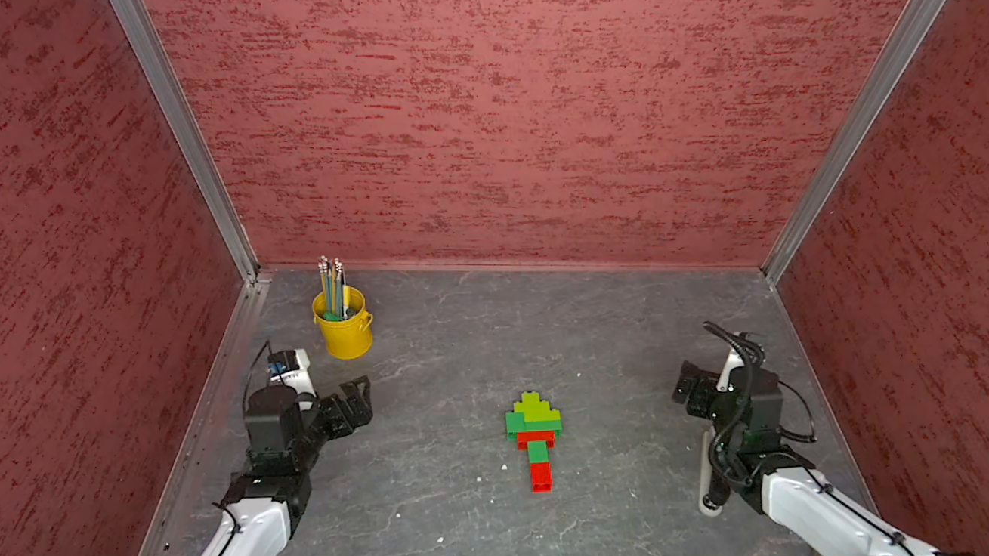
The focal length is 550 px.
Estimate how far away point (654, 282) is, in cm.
121.7
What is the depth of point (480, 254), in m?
1.24
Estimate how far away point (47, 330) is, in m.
0.70
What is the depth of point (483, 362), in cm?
108.4
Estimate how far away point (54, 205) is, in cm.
70.8
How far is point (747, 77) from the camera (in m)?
0.92
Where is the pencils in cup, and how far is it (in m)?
(333, 288), 1.003 m
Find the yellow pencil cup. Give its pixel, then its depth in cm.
(348, 329), 101.4 cm
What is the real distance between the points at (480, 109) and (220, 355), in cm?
73.1
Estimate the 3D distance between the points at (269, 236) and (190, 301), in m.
0.24
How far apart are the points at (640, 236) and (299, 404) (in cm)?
81.1
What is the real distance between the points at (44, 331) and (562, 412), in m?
0.78
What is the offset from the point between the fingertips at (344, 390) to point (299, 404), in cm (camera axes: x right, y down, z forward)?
-0.8, -0.5, -18.3
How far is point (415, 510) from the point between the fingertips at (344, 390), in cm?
22.8
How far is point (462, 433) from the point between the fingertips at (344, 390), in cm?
23.1
